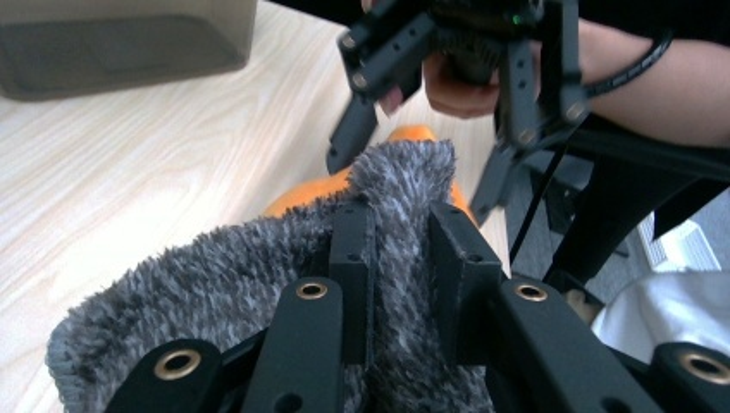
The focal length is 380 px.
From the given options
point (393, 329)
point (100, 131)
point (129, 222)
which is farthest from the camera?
point (100, 131)

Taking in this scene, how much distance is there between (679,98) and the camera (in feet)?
1.023

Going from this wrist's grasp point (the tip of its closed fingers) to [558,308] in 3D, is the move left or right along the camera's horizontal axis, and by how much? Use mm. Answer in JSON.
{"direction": "right", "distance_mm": 25}

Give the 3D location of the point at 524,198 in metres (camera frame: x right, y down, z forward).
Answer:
(0.609, -0.030, 1.427)

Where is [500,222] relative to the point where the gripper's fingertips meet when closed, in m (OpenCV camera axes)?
(0.098, 0.006, 0.185)

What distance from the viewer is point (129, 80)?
0.980ft

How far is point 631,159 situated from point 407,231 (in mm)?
362

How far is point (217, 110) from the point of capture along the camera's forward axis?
0.312 m

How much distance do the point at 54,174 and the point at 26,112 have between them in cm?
7.0

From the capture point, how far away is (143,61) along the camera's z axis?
0.965 ft

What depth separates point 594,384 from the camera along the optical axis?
49 millimetres

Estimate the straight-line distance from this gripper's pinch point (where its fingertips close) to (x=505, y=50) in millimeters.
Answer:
106

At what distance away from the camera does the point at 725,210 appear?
1615 mm

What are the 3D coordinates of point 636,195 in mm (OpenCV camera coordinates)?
(306, -13, 419)

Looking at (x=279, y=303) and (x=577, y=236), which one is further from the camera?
(x=577, y=236)

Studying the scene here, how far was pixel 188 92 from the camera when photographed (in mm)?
320

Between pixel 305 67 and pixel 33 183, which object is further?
pixel 305 67

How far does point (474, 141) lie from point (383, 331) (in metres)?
0.314

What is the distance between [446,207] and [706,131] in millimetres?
373

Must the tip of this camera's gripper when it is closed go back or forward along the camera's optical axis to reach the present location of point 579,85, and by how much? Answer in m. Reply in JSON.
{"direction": "forward", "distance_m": 0.039}

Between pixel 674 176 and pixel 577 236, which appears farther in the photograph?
pixel 577 236

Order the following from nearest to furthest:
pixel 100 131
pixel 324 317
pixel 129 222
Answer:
pixel 324 317 < pixel 129 222 < pixel 100 131

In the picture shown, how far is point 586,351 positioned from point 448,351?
0.109 ft

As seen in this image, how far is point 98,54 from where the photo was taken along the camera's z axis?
271mm

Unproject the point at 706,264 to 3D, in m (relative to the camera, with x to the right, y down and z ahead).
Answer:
(1.204, 0.203, 1.307)

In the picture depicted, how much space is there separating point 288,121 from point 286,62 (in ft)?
0.336

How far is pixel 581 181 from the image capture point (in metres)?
1.500
